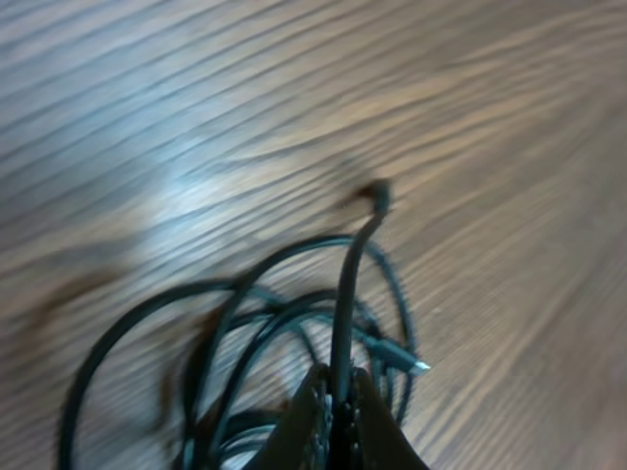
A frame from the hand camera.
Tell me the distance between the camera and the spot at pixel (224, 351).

Close to 17.7 cm.

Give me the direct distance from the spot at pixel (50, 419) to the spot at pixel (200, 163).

It's about 10.5 cm.

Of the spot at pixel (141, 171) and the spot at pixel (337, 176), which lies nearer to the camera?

The spot at pixel (141, 171), I think.

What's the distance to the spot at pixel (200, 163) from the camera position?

17.0 cm.

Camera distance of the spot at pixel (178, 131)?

16.6 cm.

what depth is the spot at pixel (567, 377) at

The spot at pixel (567, 377) sits about 28.1 cm away.

